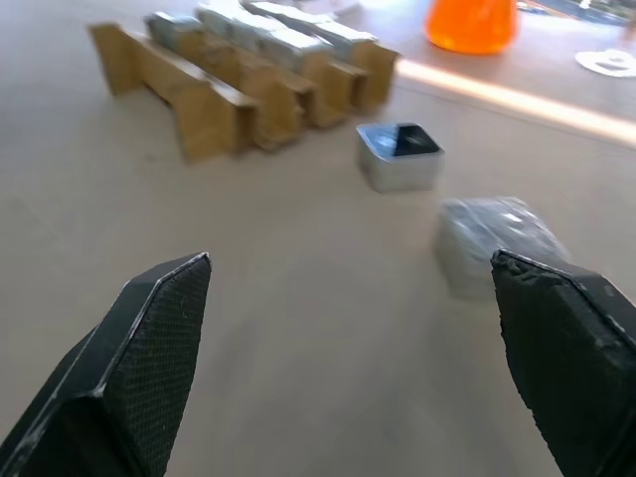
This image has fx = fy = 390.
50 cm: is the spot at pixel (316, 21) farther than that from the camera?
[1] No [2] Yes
1
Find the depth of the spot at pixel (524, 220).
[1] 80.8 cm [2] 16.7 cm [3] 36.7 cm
2
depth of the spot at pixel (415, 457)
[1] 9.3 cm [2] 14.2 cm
1
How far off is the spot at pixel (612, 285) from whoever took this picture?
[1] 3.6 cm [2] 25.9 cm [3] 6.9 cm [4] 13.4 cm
3
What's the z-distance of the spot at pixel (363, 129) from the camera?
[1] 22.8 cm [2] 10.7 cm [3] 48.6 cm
1
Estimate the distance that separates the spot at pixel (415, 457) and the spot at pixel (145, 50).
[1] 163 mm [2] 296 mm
2
